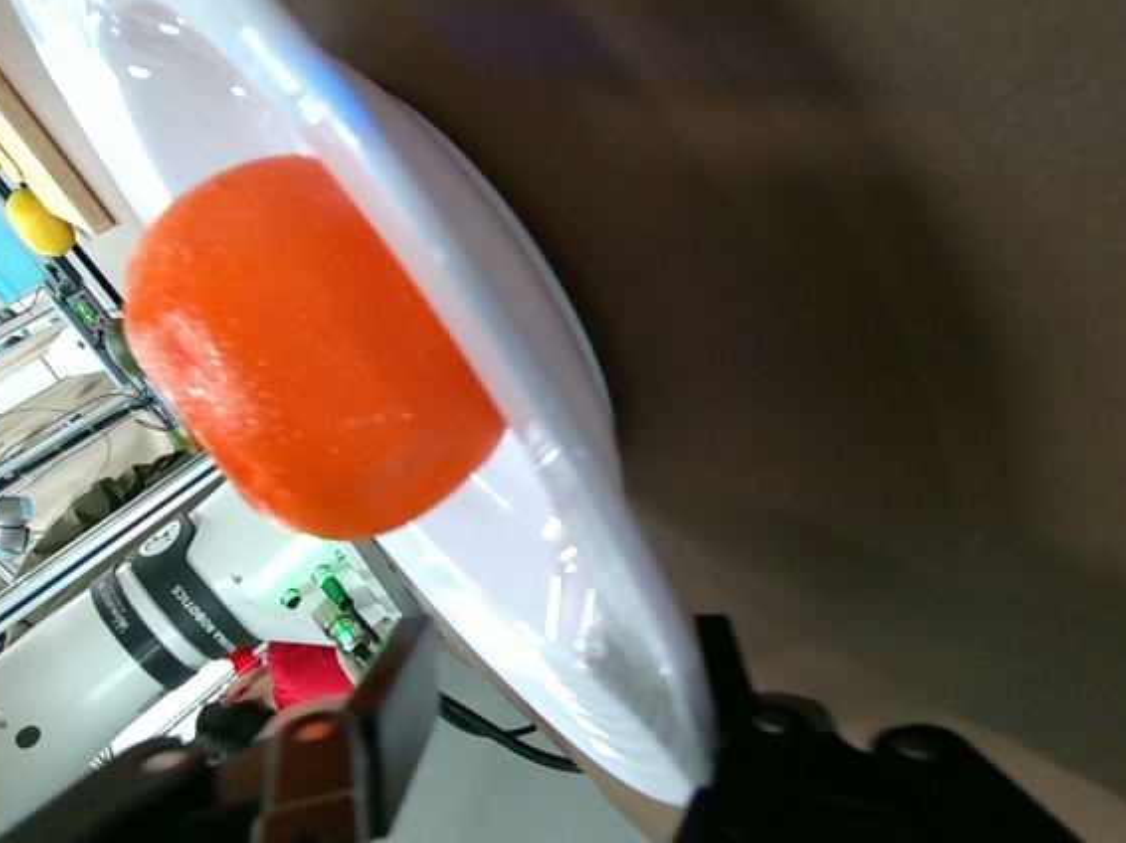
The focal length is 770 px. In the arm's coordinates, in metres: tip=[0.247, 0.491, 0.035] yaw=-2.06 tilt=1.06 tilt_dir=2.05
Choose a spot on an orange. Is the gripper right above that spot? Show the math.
Orange: at (301, 354)
Spot straight below the gripper: (676, 535)
Gap right in the picture ≈ -0.042 m
Gap up in the picture ≈ 0.074 m
Picture right, in the arm's axes = (cos(yaw), sin(yaw)) = (cos(-2.06), sin(-2.06)) = (-0.470, -0.883)
Picture up, in the arm's axes = (-sin(yaw), cos(yaw)) = (0.883, -0.470)
Move = gap right × picture right + gap up × picture up = -0.042 × (-0.470, -0.883) + 0.074 × (0.883, -0.470) = (0.085, 0.002) m
New position = tip + move = (0.247, 0.491) + (0.085, 0.002) = (0.332, 0.493) m
Length of the move = √(0.085² + 0.002²) = 0.085 m
Lined up (within 0.02 m)? 0.085 ≥ 0.02, so no
